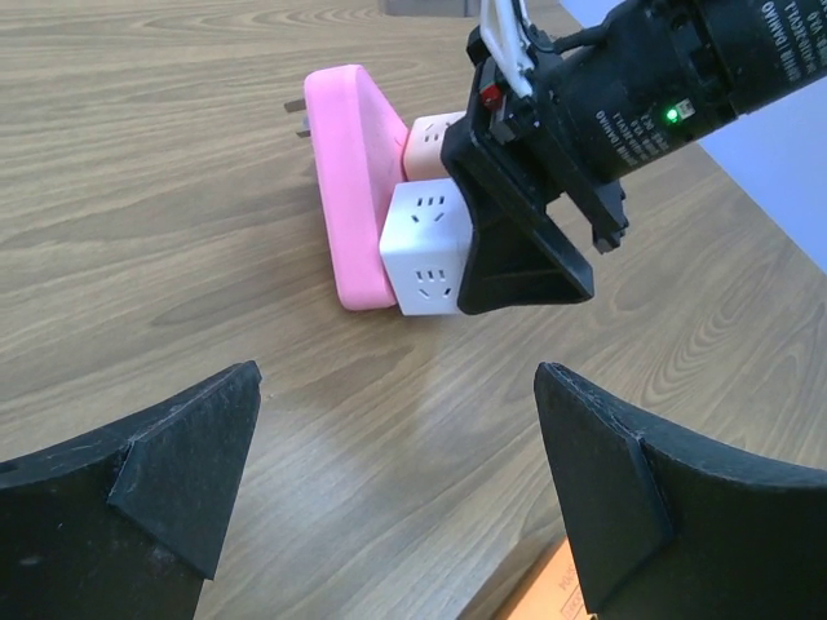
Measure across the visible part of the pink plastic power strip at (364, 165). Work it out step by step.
Actual span: about 12.9 cm
Endpoints: (347, 65), (388, 307)
Span in the image = sqrt((388 - 347)^2 + (307 - 65)^2) = 245 px
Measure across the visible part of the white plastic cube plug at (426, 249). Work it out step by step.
Actual span: about 7.5 cm
Endpoints: (426, 181), (426, 314)
Span in the image = 314 - 181 = 133 px
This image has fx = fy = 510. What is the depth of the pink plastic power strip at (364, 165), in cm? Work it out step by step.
Depth = focal length * actual span / span in the image = 510 * 12.9 / 245 = 26.9 cm
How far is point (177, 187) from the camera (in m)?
0.32
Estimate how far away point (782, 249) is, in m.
0.60
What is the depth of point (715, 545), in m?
0.06
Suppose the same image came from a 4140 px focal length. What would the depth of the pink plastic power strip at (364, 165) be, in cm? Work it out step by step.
Depth = focal length * actual span / span in the image = 4140 * 12.9 / 245 = 218.0 cm
